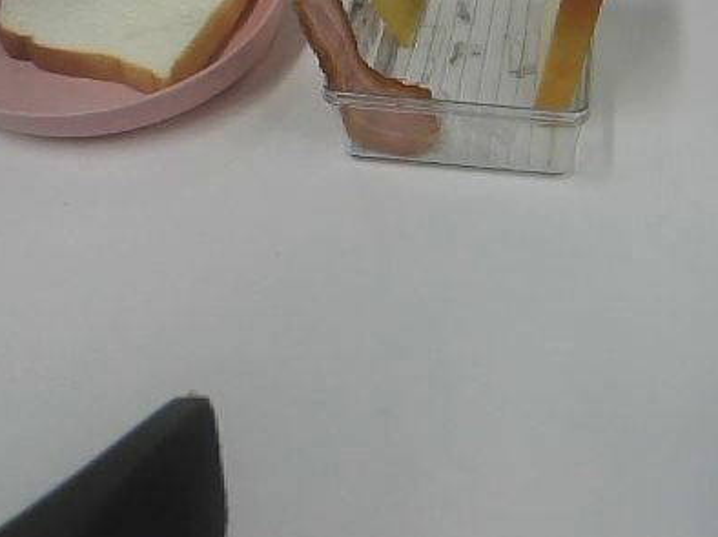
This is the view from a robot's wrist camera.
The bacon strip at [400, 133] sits 35.2 centimeters from the gripper's fingertips.
